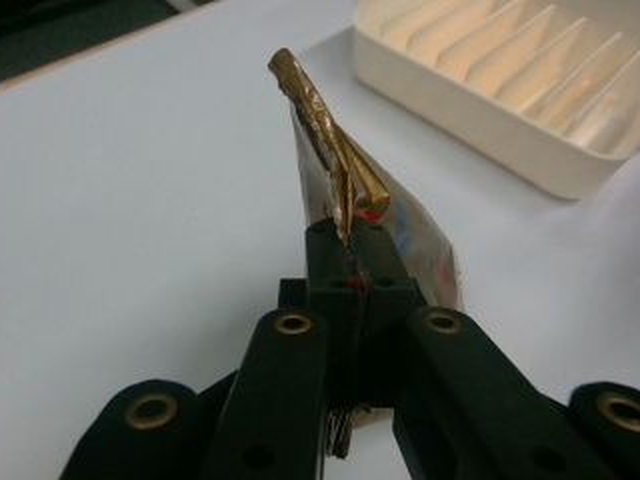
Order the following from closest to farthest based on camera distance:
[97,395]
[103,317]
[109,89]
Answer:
[97,395], [103,317], [109,89]

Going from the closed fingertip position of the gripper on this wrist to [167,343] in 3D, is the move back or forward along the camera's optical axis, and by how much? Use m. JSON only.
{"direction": "forward", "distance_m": 0.118}

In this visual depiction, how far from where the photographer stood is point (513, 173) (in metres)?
0.329

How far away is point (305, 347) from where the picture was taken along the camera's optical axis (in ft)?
0.225

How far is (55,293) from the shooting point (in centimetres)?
24.3

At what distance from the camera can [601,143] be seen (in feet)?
1.131

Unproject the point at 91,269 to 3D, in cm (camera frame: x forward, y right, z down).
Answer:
(25.4, -13.8, 1.7)

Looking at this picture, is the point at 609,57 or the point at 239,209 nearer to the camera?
the point at 239,209

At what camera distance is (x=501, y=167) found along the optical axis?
33.2 cm

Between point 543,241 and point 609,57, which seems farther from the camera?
point 609,57

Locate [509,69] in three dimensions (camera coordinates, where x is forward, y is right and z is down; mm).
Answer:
(317, 136, -123)

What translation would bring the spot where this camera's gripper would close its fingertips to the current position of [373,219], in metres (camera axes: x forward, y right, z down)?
(0.007, 0.010, -0.013)

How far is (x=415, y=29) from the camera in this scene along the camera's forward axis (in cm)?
33.1

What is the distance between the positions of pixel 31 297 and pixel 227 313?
113 mm

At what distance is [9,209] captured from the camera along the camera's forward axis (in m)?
0.274

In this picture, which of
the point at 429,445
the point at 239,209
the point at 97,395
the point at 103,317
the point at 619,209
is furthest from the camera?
the point at 619,209

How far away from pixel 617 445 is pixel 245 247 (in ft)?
0.771

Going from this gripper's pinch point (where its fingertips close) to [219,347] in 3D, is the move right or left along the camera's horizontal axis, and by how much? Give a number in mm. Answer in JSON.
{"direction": "left", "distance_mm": 60}

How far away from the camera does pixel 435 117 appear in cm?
33.9

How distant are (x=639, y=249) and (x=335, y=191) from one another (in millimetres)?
281

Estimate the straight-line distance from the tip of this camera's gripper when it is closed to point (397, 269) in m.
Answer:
0.028

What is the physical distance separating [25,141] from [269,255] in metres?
0.208

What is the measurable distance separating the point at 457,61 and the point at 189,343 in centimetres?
26.5

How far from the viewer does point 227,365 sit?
8.98 inches

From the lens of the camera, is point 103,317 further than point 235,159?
No

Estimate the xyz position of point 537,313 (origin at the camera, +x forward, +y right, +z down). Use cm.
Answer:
(26.2, 12.8, 4.3)

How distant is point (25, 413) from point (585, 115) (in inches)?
14.31
